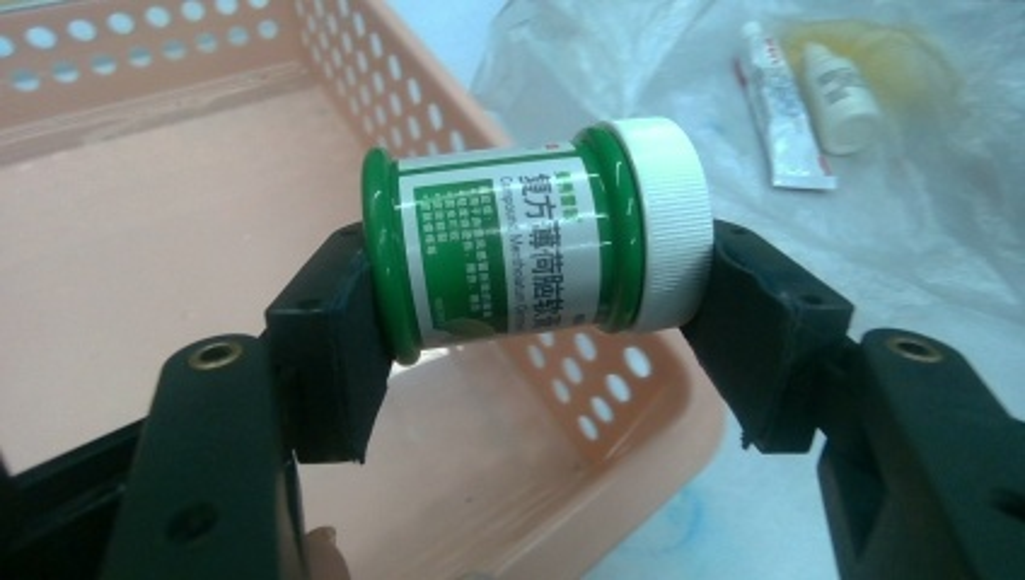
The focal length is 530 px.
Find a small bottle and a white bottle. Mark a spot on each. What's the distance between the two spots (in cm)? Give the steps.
Small bottle: at (545, 238), depth ~ 8.5 cm
White bottle: at (842, 102), depth ~ 28.2 cm
Difference in the image plane ~ 19.7 cm
Depth difference = 28.2 - 8.5 = 19.7 cm
Distance = sqrt(difference in the image plane**2 + depth difference**2) = sqrt(19.7**2 + 19.7**2) = 27.9 cm
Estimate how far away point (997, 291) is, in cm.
24.9
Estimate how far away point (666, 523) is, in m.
0.179
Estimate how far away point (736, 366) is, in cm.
8.2
